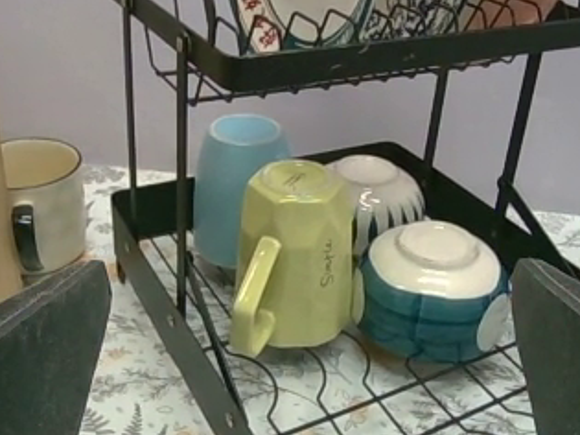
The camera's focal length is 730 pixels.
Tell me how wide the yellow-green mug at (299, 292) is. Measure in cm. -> 7.5
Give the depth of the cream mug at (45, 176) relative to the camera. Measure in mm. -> 591
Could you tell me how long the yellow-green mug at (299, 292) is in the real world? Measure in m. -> 0.124
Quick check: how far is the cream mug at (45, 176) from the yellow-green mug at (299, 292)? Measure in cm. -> 25.3
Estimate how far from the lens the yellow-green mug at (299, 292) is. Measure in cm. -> 47.3
